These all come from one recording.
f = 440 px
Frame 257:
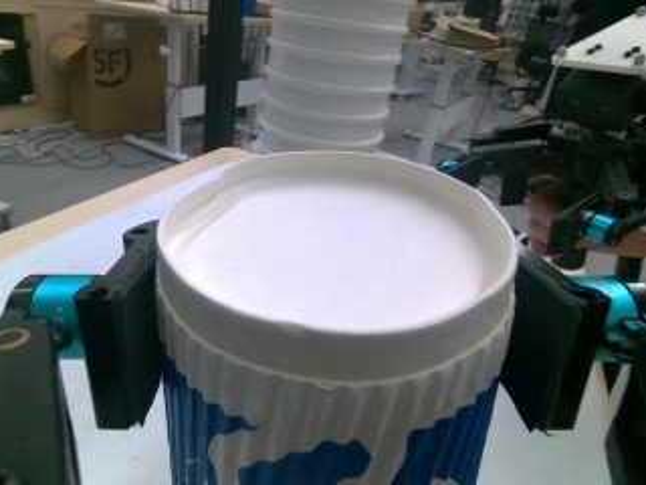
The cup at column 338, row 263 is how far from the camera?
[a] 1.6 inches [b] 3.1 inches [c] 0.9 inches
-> [b] 3.1 inches
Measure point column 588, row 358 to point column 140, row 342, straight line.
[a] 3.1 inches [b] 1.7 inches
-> [a] 3.1 inches
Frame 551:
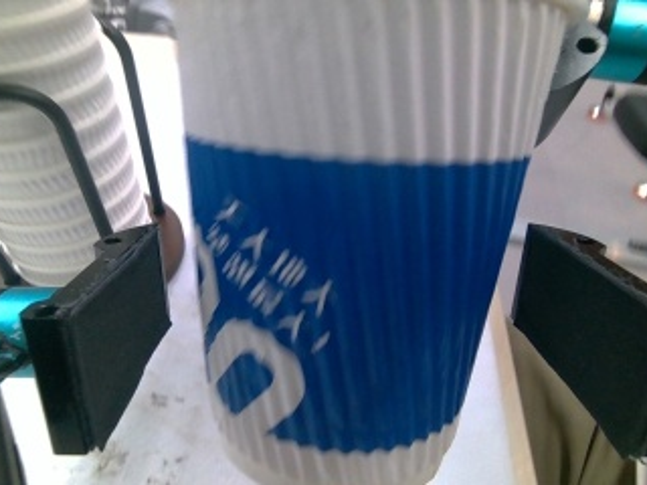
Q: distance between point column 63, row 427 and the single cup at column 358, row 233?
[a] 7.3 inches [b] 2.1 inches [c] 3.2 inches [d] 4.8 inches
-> [b] 2.1 inches
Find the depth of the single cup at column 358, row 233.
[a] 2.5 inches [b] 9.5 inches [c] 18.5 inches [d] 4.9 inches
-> [a] 2.5 inches
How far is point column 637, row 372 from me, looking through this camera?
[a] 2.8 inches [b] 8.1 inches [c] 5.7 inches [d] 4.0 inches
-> [a] 2.8 inches
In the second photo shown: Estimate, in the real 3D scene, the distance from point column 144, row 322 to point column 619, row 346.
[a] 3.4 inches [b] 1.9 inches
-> [a] 3.4 inches
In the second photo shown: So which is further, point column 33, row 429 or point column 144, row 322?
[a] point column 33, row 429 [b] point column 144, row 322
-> [a] point column 33, row 429
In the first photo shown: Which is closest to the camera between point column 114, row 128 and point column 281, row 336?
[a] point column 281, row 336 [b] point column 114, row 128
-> [a] point column 281, row 336
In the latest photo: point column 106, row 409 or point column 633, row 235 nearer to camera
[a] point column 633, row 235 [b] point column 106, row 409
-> [b] point column 106, row 409
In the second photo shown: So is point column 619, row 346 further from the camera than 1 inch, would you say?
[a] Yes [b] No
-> [a] Yes
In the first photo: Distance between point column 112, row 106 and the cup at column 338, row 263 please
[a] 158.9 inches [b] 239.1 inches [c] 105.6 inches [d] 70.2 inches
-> [c] 105.6 inches
